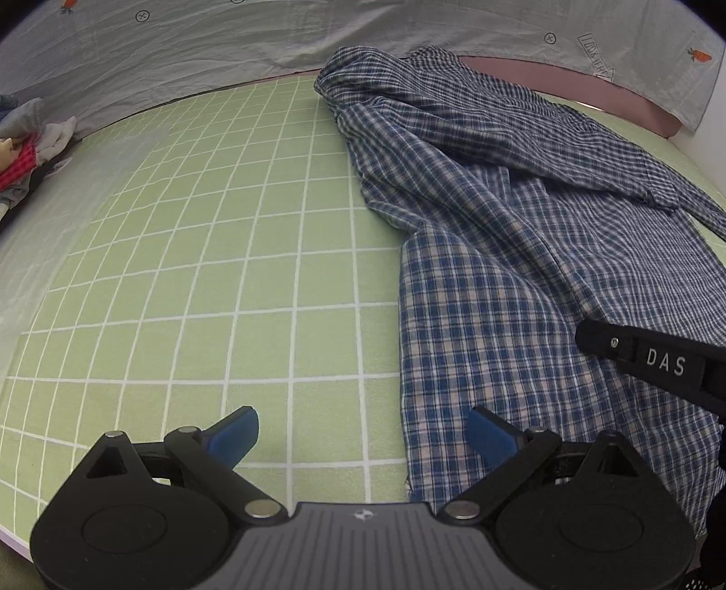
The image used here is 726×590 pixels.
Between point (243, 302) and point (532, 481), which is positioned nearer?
point (532, 481)

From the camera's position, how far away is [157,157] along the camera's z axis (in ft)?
1.09

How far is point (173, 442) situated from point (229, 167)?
0.30 metres

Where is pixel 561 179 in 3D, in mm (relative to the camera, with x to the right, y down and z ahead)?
(186, -144, 255)

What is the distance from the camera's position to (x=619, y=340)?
10.2cm

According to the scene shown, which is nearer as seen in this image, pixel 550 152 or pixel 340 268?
pixel 340 268

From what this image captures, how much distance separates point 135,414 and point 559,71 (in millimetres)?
823

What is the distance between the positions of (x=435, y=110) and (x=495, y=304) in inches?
7.95

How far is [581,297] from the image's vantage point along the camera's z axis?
172 mm

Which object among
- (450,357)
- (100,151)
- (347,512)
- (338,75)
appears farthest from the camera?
(100,151)

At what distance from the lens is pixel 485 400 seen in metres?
0.16

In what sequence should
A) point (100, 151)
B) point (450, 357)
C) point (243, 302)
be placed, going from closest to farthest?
point (450, 357)
point (243, 302)
point (100, 151)

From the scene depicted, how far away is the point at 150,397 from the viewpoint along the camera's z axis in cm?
17.4

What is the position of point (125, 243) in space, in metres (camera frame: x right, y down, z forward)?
(-0.214, -0.081, 0.248)

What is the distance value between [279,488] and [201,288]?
14.3cm

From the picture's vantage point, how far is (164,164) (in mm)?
319

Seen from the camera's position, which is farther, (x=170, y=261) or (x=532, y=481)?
(x=170, y=261)

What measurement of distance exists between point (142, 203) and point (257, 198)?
139mm

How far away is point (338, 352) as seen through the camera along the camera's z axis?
190 mm

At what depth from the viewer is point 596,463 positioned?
0.07 m

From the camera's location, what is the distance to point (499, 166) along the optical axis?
0.843 ft

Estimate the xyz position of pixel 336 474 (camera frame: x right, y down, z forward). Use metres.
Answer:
(-0.012, 0.068, 0.155)

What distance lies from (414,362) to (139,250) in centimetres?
24.2
